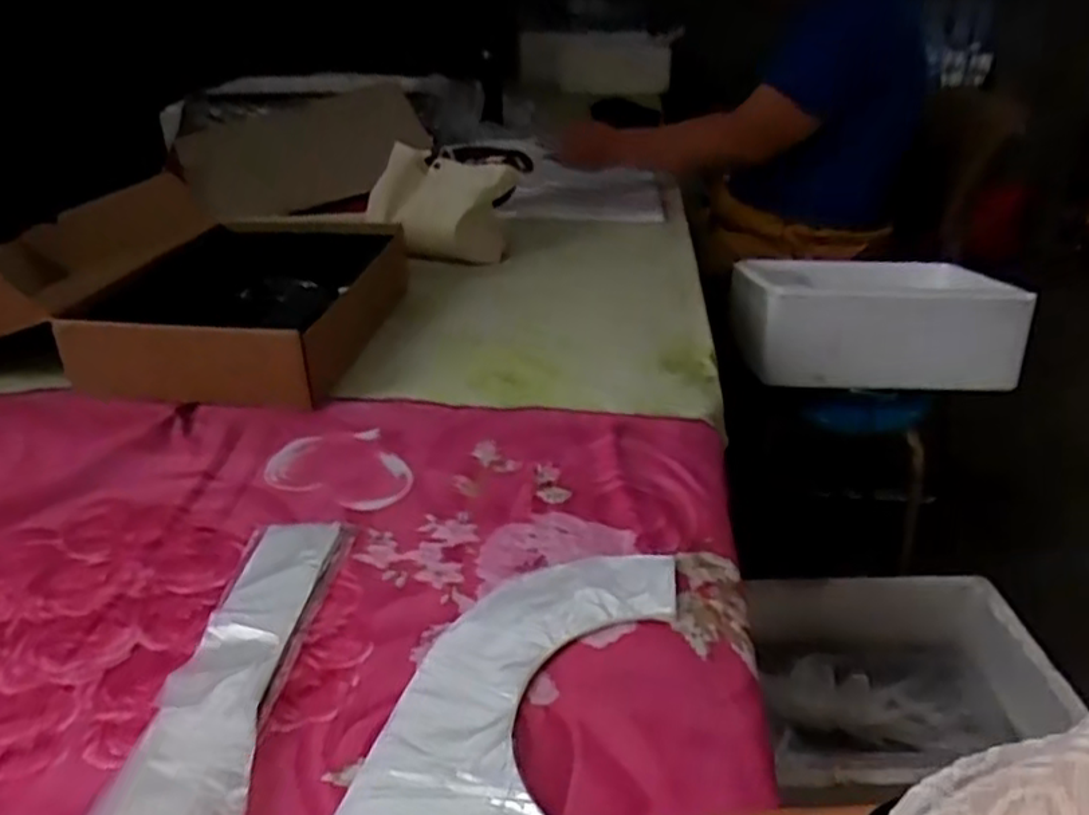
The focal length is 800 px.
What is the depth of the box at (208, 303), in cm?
92.3
